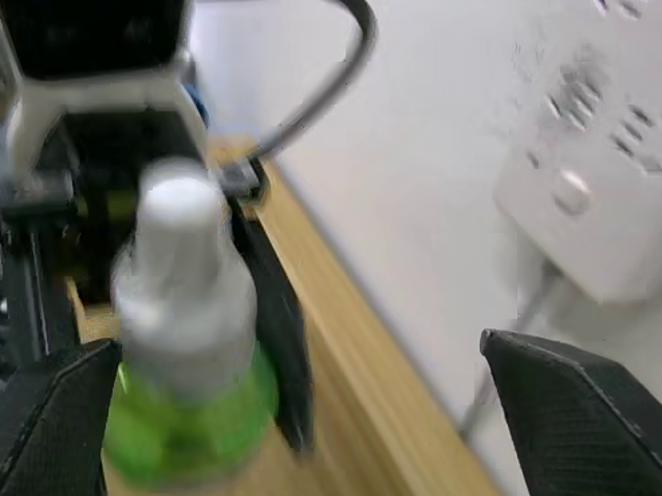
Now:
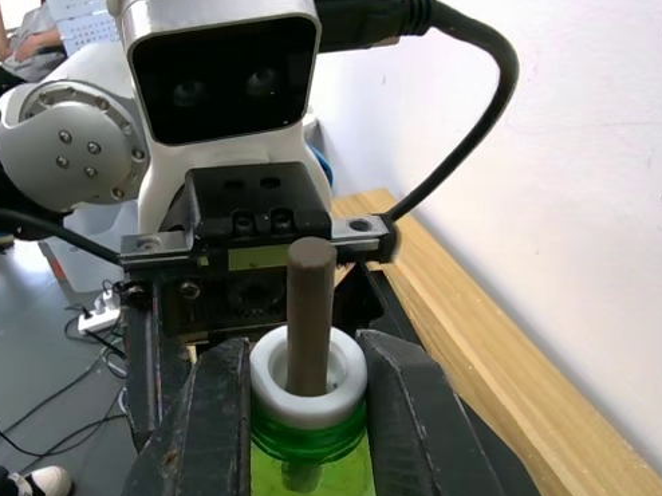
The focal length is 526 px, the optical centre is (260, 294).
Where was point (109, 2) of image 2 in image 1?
out of view
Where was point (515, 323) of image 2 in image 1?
[350, 278]
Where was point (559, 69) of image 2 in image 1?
[405, 50]
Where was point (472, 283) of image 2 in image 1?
[318, 238]
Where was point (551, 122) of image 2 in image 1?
[395, 98]
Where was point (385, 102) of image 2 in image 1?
[255, 49]
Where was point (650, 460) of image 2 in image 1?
[439, 398]
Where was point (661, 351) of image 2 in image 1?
[455, 310]
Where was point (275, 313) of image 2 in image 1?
hidden
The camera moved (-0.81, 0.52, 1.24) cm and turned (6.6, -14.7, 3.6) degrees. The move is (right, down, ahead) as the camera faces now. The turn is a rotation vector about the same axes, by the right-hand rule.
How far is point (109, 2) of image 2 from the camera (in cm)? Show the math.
Match in image 1: out of view, so can't triangulate
Depth by eye ≈ 11.9 cm
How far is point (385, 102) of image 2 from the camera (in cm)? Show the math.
Match in image 1: (255, 49)
Lens distortion: small
Corrected for the turn = (255, 49) rotated by (-6.6, 14.7, -3.6) degrees = (376, 111)
Parallax in x = 376 − 385 = -9 px, too small to triangulate
Depth by eye ≈ 62.9 cm
